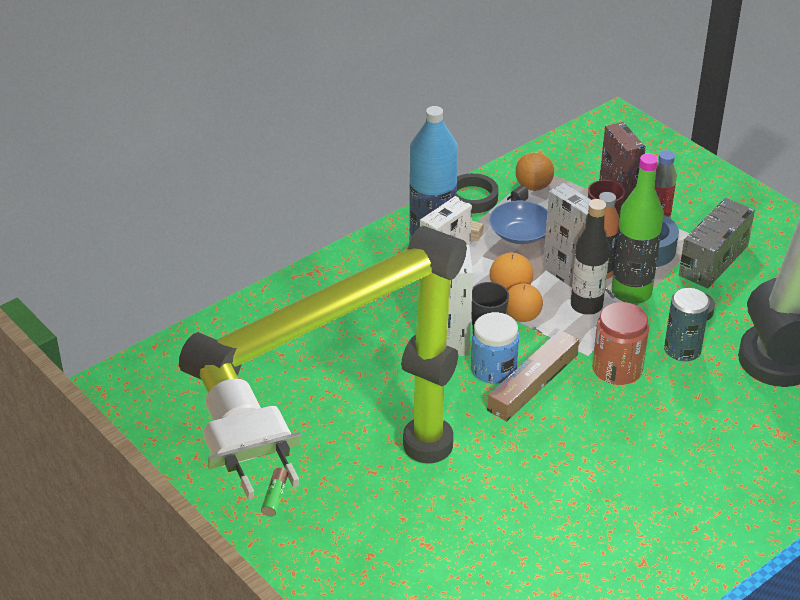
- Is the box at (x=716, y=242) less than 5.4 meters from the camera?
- Yes.
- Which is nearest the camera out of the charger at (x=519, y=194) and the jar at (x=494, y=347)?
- The jar.
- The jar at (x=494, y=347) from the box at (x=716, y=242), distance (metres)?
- 0.51 meters.
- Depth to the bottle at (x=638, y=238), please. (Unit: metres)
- 2.79 meters.
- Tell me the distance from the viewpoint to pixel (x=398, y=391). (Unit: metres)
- 2.72 meters.
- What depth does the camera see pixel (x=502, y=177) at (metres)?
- 3.18 meters.
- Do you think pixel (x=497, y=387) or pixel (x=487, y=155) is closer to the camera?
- Pixel (x=497, y=387).
